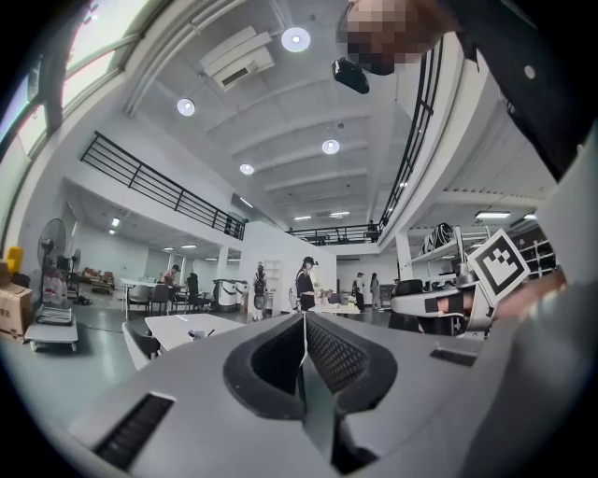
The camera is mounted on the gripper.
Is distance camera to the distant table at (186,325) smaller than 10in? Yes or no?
No
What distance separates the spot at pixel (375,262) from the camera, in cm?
~577.2cm
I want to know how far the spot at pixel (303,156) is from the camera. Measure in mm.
~5359mm
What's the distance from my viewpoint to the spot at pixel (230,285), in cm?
~422.5cm
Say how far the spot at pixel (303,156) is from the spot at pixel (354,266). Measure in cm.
~527.2cm
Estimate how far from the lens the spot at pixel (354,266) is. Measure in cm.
~595.5cm
